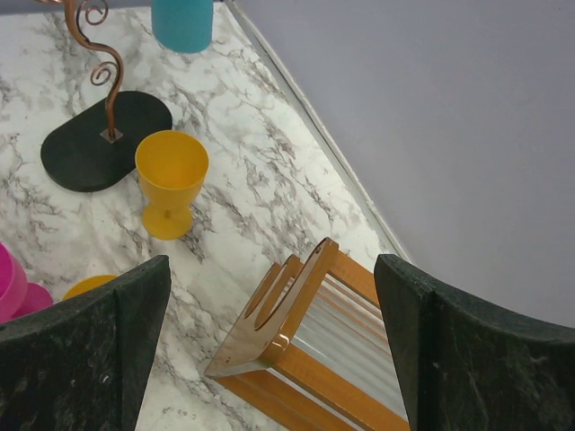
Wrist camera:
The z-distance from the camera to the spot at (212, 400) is 47.0 cm.
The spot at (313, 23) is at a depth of 68.7 cm.
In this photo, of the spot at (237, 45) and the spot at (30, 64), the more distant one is the spot at (237, 45).
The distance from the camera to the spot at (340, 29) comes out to 64.0 cm.
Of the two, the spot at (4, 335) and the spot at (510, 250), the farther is the spot at (510, 250).
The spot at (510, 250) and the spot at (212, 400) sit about 48.3 cm from each other.
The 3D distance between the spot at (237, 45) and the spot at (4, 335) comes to 81.4 cm.
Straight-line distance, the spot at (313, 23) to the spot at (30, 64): 50.5 cm.
